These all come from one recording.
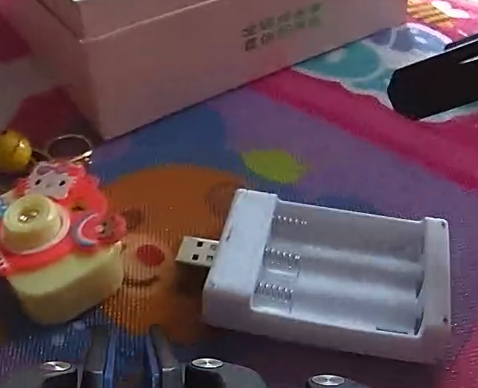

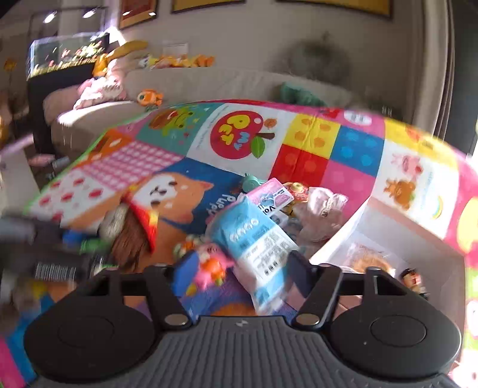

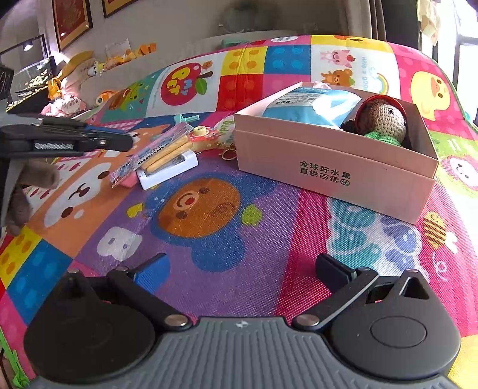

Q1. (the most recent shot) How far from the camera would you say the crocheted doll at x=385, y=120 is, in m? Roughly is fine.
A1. 0.21 meters

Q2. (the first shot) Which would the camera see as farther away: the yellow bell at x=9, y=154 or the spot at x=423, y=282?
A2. The yellow bell at x=9, y=154

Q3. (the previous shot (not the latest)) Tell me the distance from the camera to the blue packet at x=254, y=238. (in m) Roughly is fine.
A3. 0.23 meters

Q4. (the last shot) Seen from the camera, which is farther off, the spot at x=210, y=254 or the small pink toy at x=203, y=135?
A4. The small pink toy at x=203, y=135

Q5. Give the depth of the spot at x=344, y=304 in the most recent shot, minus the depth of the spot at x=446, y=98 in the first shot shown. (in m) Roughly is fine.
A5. -0.11 meters

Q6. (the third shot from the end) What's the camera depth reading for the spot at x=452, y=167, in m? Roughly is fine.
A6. 0.23 meters

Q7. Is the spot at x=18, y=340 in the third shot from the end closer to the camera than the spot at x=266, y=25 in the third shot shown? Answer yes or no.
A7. Yes

